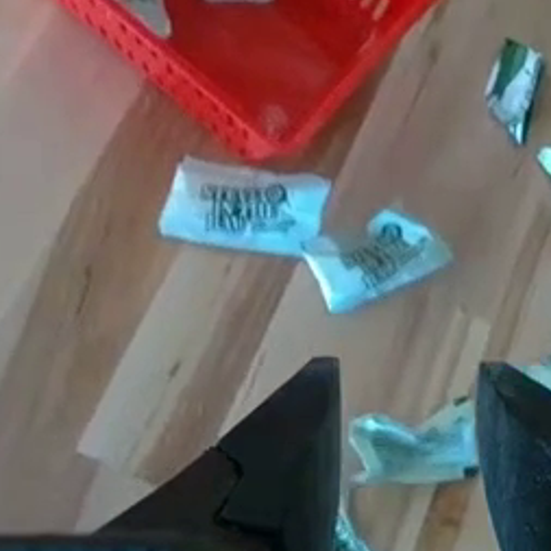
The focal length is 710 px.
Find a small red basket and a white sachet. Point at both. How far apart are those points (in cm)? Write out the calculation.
Small red basket: pixel (258, 64), depth ≈ 30.0 cm
White sachet: pixel (240, 207), depth ≈ 27.7 cm
Offset in the image plane ≈ 6.4 cm
Depth offset = 30.0 - 27.7 = 2.3 cm
Distance = sqrt(offset in the image plane^2 + depth offset^2) = sqrt(6.4^2 + 2.3^2) = 6.8 cm
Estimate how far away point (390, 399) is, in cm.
28.5
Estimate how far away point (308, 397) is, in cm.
9.3
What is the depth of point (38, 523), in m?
0.24
